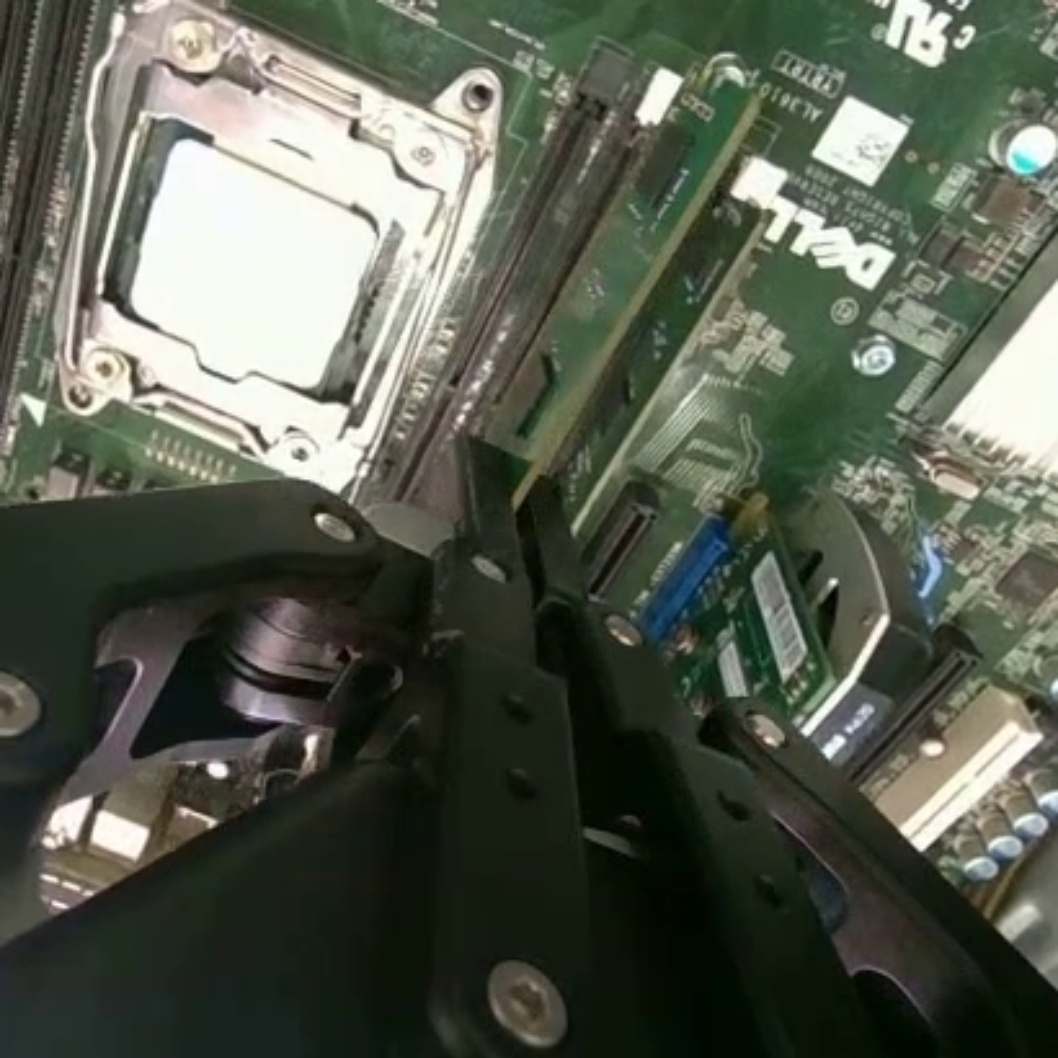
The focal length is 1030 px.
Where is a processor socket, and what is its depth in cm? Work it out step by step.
Location: (282, 215)
Edges: (188, 430), (319, 60)
Apparent size = √((319 - 188)² + (430 - 60)²) = 393 px
Physical size ≈ 8.2 cm
Depth = focal length × physical size / apparent size = 1030 × 8.2 / 393 = 21.5 cm
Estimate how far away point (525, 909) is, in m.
0.073
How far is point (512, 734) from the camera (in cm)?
9.2
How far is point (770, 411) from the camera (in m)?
0.213
